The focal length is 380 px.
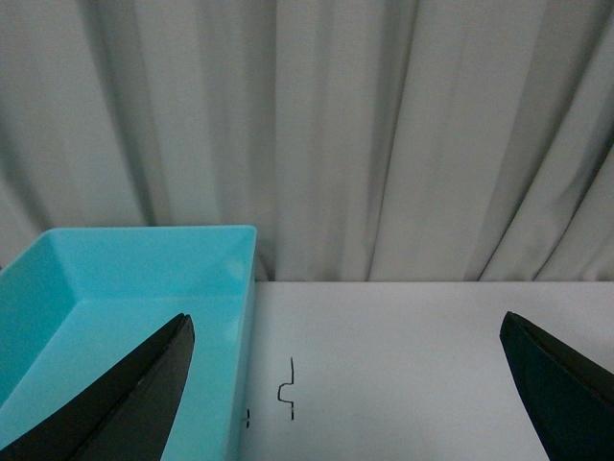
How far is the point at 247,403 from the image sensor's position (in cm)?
36.8

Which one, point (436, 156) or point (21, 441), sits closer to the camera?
point (21, 441)

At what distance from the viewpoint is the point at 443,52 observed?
0.352 metres

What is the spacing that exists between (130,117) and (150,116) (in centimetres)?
2.2

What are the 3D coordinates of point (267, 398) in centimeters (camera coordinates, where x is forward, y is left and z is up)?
(37.4, 3.9, -15.9)

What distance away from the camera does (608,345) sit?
44.0cm

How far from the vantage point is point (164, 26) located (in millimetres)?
348

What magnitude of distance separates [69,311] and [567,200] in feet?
2.030

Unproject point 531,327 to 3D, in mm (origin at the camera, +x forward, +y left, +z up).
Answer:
(91, -54, -22)

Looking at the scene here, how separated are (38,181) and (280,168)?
0.285 metres

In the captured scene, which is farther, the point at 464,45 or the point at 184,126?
the point at 184,126

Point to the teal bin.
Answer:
(115, 279)

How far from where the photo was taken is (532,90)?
15.55 inches

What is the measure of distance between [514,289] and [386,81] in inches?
13.17

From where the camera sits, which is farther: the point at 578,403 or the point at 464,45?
the point at 464,45

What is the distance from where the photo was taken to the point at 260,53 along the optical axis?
376 millimetres

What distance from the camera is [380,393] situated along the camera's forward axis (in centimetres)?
38.3

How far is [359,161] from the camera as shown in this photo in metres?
0.427
